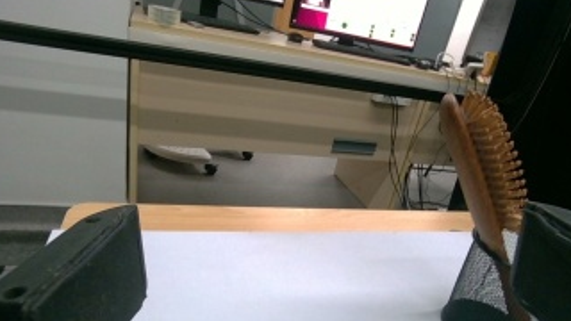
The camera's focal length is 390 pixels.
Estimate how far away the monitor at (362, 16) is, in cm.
183.1
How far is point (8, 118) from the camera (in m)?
1.212
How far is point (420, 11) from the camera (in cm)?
177.6
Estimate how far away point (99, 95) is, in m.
1.258
